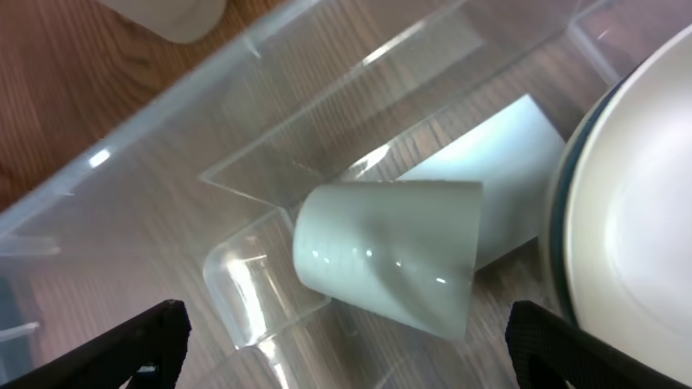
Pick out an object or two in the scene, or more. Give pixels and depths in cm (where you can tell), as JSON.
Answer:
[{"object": "bowl", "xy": [639, 216], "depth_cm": 17.4}, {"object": "white label", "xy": [497, 162], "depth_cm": 21.0}, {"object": "pale cup", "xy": [390, 265]}]

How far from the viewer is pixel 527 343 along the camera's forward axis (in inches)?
3.33

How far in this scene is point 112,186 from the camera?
129 mm

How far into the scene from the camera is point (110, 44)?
29.3cm

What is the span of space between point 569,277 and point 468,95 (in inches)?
5.38

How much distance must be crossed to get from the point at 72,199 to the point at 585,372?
0.506 feet

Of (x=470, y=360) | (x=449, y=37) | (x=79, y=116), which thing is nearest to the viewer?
(x=470, y=360)

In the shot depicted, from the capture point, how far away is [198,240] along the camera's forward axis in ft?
0.838

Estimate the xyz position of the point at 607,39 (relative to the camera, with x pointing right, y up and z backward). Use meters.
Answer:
(0.155, 0.090, -0.203)

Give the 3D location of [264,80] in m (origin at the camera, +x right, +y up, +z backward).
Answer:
(-0.057, 0.082, -0.255)

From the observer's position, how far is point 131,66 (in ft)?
0.937

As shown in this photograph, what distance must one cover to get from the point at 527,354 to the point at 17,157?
1.327ft

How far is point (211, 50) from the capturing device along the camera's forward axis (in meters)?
0.269

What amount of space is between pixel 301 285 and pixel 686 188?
21.4 centimetres

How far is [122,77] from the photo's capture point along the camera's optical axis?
0.941ft

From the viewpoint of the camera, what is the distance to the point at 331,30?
247 mm

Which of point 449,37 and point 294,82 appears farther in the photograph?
point 294,82

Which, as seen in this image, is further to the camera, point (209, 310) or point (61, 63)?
point (61, 63)
